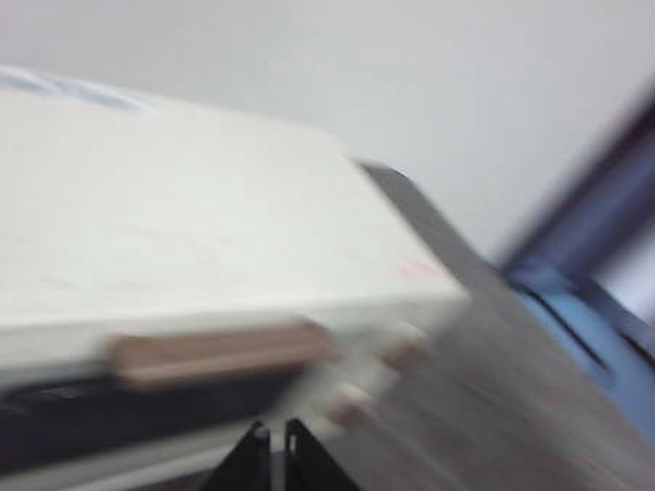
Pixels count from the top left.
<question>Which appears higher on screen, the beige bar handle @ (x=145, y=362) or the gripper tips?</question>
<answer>the beige bar handle @ (x=145, y=362)</answer>
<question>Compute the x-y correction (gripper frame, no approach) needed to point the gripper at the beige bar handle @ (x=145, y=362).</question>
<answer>left 6.0 cm, then down 6.5 cm</answer>
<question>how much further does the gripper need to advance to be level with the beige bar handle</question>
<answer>approximately 15.7 cm</answer>
